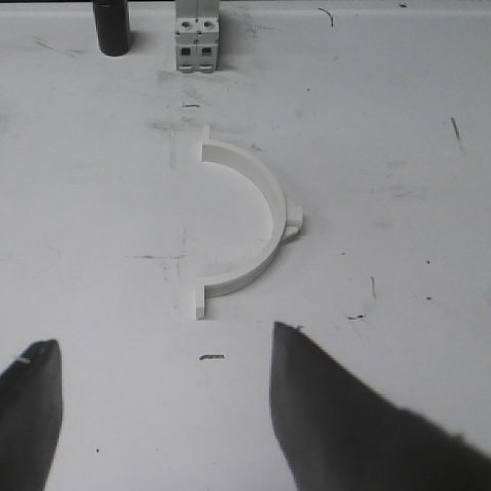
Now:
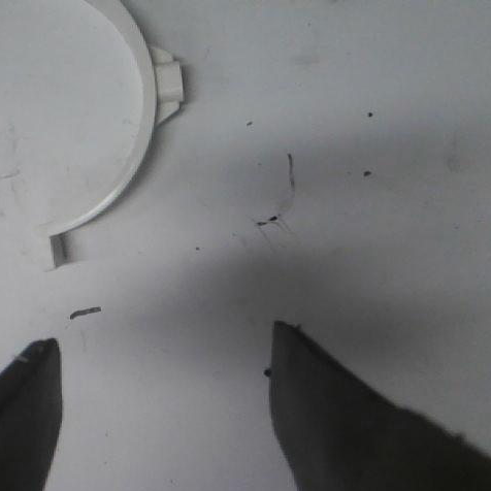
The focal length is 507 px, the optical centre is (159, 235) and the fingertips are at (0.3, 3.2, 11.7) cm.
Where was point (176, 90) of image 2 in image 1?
[299, 220]
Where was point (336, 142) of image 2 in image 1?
[405, 275]
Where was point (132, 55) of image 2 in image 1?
[267, 204]
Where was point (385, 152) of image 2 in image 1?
[441, 287]
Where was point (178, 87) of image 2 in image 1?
[300, 218]
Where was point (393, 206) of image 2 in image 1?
[451, 324]
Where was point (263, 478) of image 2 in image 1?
out of view
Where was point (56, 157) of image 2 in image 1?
[209, 251]
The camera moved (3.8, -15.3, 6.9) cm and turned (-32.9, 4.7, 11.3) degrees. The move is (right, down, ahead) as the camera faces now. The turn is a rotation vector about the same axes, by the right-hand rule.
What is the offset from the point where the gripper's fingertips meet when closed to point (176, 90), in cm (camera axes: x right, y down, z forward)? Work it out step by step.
In image 1: (299, 220)
Lens distortion: small
With the camera's turn undone = (299, 220) rotated by (32.9, -4.7, -11.3) degrees = (241, -141)
Disparity in y = -141 - 90 = -231 px
Pixels from centre = -141 - 235 = -376 px
Depth = (focal length × move down - pixels from centre × move ahead) / disparity = (507 × (-15.3) - (-376) × 6.9) / (-231) = (-7757.1 - (-2594.4)) / (-231) = -5162.7 / (-231) = 22.3 cm
Right of the camera = (x - centre x) × depth / focal length = (176 - 159) × 22.3 / 507 = 0.7 cm
Down from the camera = (y - centre y) × depth / focal length = (90 - 235) × 22.3 / 507 = -6.4 cm
From the fingertips = (right, down, depth) - fingertips = (0.7, -6.4, 22.3) - (0.3, 3.2, 11.7) = (0.4, -9.6, 10.6) cm
Between the fingers? no
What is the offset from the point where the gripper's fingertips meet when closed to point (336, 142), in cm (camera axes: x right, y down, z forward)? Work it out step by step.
In image 1: (405, 275)
Lens distortion: small
With the camera's turn undone = (405, 275) rotated by (32.9, -4.7, -11.3) degrees = (361, -88)
Disparity in y = -88 - 142 = -230 px
Pixels from centre = -88 - 235 = -323 px
Depth = (focal length × move down - pixels from centre × move ahead) / disparity = (507 × (-15.3) - (-323) × 6.9) / (-230) = (-7757.1 - (-2228.7)) / (-230) = -5528.4 / (-230) = 24.0 cm
Right of the camera = (x - centre x) × depth / focal length = (336 - 159) × 24.0 / 507 = 8.4 cm
Down from the camera = (y - centre y) × depth / focal length = (142 - 235) × 24.0 / 507 = -4.4 cm
From the fingertips = (right, down, depth) - fingertips = (8.4, -4.4, 24.0) - (0.3, 3.2, 11.7) = (8.1, -7.6, 12.3) cm
Between the fingers? no
